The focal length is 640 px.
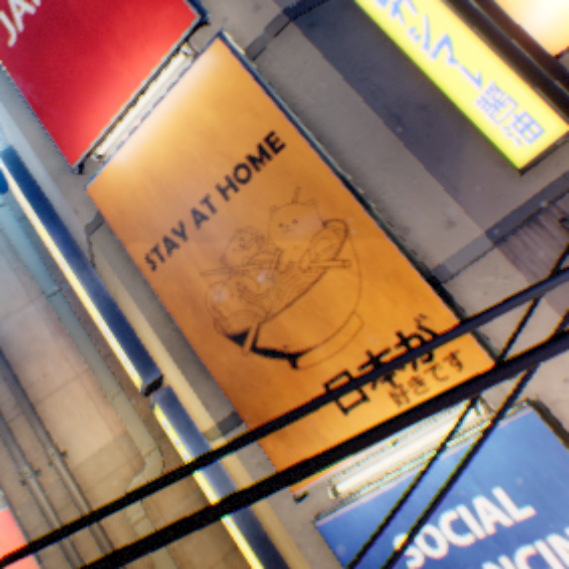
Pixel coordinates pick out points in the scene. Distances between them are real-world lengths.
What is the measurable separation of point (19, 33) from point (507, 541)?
7882 mm

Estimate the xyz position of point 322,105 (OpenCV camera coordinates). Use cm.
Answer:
(37, -188, 668)

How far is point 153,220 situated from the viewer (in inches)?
296

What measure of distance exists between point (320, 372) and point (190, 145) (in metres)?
2.83

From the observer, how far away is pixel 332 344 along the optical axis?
6961 millimetres

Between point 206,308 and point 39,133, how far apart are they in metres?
3.46

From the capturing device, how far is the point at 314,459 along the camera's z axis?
163 cm

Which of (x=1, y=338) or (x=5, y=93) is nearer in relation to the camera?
(x=5, y=93)

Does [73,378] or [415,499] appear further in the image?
[73,378]

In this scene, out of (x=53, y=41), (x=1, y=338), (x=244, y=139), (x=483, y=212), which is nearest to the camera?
(x=483, y=212)

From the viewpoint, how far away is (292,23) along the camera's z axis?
6612 millimetres

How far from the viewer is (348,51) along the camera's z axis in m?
6.65

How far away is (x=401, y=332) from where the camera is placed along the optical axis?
666 centimetres

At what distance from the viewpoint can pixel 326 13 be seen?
22.1 feet

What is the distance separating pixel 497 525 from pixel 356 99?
4.15m

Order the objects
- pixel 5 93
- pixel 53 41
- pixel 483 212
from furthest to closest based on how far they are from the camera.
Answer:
pixel 5 93
pixel 53 41
pixel 483 212

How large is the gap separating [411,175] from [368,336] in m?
1.64

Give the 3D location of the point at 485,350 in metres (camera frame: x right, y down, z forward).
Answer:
(1.73, 0.53, 6.41)

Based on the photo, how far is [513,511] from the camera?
6607 mm

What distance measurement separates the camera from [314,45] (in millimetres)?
6592

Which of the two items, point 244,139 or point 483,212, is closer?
point 483,212

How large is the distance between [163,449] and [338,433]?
16.3 ft

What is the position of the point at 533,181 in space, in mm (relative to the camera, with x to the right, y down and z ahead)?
(2313, -1038, 6655)
